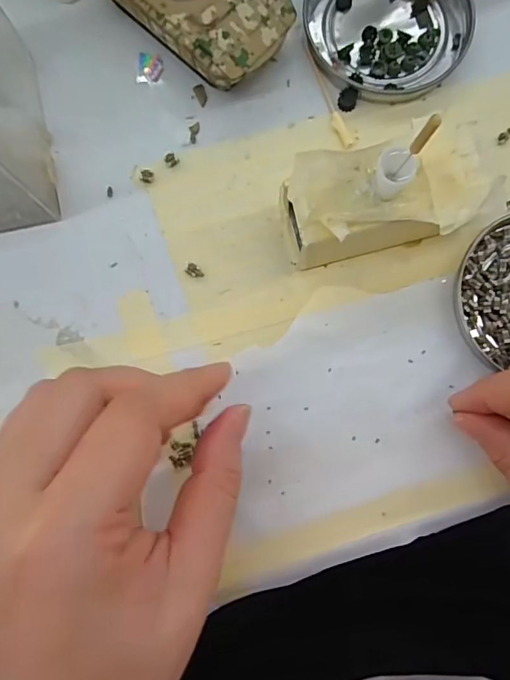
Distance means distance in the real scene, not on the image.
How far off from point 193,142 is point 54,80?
75 millimetres

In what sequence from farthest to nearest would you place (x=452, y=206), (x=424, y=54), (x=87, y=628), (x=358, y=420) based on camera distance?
1. (x=424, y=54)
2. (x=358, y=420)
3. (x=452, y=206)
4. (x=87, y=628)

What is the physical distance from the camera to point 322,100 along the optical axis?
0.229 meters

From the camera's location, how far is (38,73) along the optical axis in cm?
23.9

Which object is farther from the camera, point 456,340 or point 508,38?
point 508,38

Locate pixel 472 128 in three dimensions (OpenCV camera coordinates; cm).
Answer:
(9.0, -8.6, 19.1)

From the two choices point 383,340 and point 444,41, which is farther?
point 444,41

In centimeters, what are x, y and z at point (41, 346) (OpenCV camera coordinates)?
(-9.7, 0.4, 22.0)

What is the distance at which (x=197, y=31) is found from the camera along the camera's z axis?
213 millimetres

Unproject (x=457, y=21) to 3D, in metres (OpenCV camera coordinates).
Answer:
(0.101, -0.156, 0.234)

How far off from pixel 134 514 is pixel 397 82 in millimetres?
224

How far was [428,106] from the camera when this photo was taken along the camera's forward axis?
0.744 feet

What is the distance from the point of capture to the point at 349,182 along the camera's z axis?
0.619ft

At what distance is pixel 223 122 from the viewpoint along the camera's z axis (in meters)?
0.232

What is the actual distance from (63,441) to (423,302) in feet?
0.526

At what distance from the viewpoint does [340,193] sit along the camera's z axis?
7.38 inches

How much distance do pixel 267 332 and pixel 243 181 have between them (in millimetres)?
74

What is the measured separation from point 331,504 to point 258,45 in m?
0.206

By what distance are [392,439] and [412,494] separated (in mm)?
25

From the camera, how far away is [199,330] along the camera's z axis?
216 millimetres

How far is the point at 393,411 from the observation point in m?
0.204

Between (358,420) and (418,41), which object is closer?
(358,420)

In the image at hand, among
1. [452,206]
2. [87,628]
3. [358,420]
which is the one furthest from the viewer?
[358,420]
